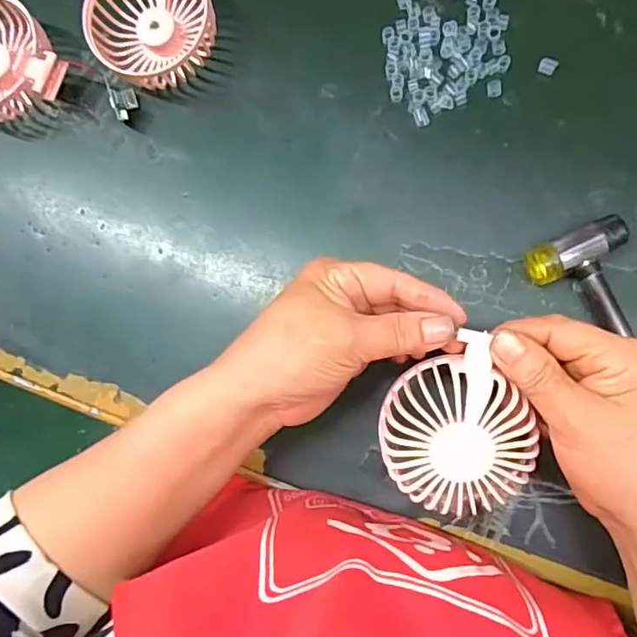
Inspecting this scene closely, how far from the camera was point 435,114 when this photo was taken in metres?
0.38

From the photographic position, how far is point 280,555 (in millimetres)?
273

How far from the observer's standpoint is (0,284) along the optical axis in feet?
1.40

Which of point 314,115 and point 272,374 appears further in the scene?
point 314,115

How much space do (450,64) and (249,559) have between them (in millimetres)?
336

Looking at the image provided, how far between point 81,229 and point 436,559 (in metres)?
0.33

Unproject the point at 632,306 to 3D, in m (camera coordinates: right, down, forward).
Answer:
(0.206, -0.007, 0.355)

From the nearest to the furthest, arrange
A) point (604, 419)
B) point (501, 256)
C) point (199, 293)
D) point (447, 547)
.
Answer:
point (604, 419) → point (447, 547) → point (501, 256) → point (199, 293)

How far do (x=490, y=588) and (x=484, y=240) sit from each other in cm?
21.5

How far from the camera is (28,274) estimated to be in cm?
42.4

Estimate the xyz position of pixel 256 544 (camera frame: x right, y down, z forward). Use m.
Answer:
(-0.031, 0.117, 0.287)

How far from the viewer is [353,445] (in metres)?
0.38

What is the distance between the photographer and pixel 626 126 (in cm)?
36.3

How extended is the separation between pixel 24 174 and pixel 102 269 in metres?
0.10

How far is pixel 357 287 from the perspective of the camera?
0.988 ft

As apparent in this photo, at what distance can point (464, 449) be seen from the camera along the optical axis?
29.3 cm

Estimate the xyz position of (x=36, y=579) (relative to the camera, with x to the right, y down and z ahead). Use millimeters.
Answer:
(-137, 127, 275)

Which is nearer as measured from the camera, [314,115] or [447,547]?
[447,547]

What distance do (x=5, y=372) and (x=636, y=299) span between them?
0.45m

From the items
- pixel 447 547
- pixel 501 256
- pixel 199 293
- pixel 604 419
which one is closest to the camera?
pixel 604 419

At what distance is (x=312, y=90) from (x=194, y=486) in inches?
10.93

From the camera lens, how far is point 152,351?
1.372ft
